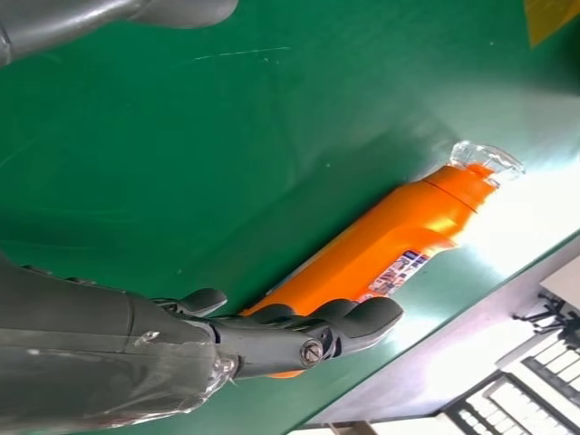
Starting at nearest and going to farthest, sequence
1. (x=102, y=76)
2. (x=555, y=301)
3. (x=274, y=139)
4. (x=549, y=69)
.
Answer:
(x=102, y=76)
(x=274, y=139)
(x=549, y=69)
(x=555, y=301)

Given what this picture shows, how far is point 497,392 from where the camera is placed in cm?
91.2

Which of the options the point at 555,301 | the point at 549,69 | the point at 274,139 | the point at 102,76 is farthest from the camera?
the point at 555,301

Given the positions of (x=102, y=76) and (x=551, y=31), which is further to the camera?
(x=551, y=31)

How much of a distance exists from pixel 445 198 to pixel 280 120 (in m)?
0.12

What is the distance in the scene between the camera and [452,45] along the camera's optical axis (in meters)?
0.22

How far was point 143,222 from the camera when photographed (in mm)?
182

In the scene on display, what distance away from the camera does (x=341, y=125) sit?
211mm

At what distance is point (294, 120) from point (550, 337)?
117.1 centimetres

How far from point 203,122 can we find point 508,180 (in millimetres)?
199

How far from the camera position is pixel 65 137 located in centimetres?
14.5

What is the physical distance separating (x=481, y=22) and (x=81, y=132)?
0.712 ft

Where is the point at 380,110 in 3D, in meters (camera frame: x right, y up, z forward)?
(0.050, 0.060, 0.219)

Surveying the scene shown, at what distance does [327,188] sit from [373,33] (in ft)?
0.28

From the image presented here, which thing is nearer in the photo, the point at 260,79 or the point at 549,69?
the point at 260,79

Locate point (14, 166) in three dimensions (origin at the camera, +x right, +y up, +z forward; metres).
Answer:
(-0.102, 0.019, 0.141)

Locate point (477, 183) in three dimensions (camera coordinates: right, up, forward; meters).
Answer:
(0.117, 0.021, 0.247)

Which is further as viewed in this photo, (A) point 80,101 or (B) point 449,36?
(B) point 449,36

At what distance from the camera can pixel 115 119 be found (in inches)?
5.92

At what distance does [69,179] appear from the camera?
0.504 feet

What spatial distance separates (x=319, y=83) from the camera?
0.19 m

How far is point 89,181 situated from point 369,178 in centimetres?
15.9

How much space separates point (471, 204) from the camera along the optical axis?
0.797 feet
